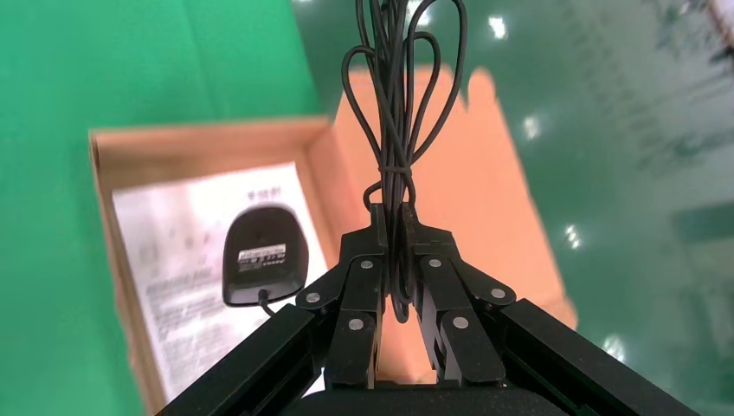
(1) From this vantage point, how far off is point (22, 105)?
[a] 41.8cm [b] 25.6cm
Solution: b
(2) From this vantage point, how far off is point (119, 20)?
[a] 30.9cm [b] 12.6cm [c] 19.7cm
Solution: a
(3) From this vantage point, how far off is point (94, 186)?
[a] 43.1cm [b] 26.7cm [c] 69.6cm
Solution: b
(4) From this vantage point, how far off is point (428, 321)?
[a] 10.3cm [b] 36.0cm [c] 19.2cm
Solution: a
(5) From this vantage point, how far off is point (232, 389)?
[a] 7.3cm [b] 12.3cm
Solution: a
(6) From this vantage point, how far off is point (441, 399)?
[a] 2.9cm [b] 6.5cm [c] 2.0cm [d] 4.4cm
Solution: b
